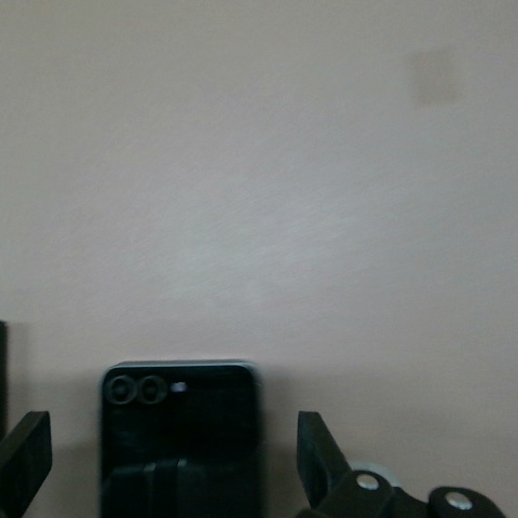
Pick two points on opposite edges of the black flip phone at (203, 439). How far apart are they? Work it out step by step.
Physical size ≈ 6.9 cm
Opposite edges: (101, 439), (262, 439)
Size in pixels = 262 − 101 = 161 px
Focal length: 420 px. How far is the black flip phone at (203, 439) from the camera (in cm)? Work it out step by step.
Depth = focal length × physical size / size in pixels = 420 × 6.9 / 161 = 18.0 cm
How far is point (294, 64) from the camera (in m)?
0.212
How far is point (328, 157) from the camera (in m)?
0.205
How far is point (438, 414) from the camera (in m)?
0.188
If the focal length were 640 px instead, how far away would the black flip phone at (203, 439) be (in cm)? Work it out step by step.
Depth = focal length × physical size / size in pixels = 640 × 6.9 / 161 = 27.4 cm
